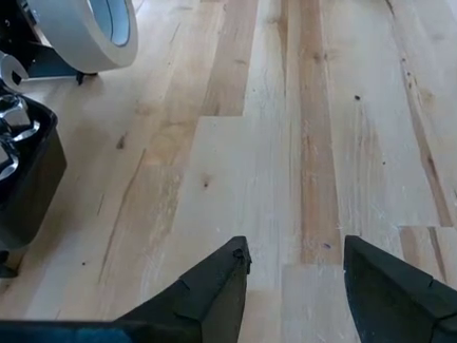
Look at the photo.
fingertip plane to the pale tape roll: 0.20 m.
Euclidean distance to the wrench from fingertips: 0.28 m.
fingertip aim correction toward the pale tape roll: Left by 0.15 m, then up by 0.08 m.
